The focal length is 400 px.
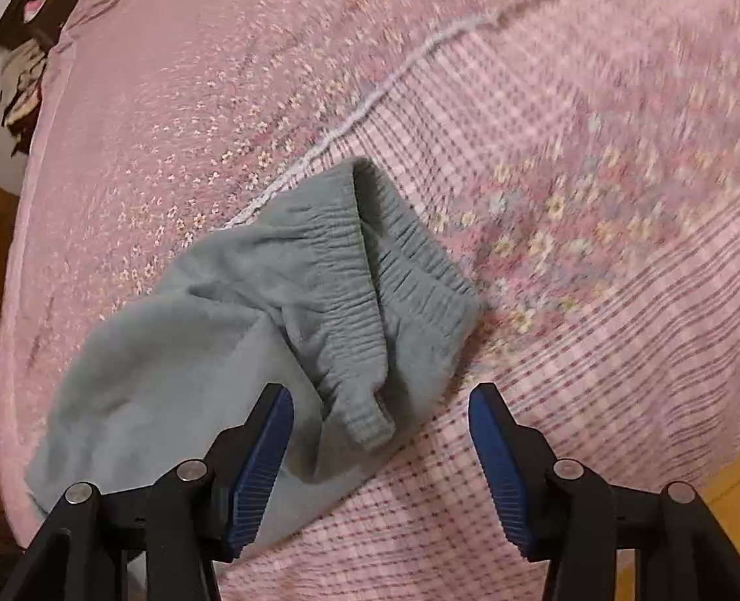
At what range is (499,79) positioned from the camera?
0.571 ft

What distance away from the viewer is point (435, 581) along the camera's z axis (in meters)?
0.154

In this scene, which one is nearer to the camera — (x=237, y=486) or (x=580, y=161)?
(x=237, y=486)

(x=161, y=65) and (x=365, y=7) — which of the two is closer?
(x=365, y=7)

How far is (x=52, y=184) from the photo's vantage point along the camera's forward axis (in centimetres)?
57.0

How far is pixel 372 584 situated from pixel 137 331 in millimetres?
186

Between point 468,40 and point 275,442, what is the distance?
0.217m

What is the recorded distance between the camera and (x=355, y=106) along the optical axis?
0.703 ft

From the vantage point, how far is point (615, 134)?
0.464 feet

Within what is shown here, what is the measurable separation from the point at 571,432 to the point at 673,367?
50 millimetres

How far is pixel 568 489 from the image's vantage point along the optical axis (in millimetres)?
67

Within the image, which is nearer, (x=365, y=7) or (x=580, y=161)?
(x=580, y=161)

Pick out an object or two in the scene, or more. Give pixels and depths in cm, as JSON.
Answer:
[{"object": "bed", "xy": [644, 175], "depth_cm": 13.4}, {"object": "pants", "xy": [355, 268], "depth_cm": 17.6}]

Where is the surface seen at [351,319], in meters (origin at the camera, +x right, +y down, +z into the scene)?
(-0.008, 0.008, 0.175)

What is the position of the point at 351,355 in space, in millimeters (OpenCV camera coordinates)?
(-8, 24, 173)

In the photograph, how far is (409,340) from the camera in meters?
0.166

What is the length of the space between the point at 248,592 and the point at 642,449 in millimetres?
230

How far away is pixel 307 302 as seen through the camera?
7.31 inches
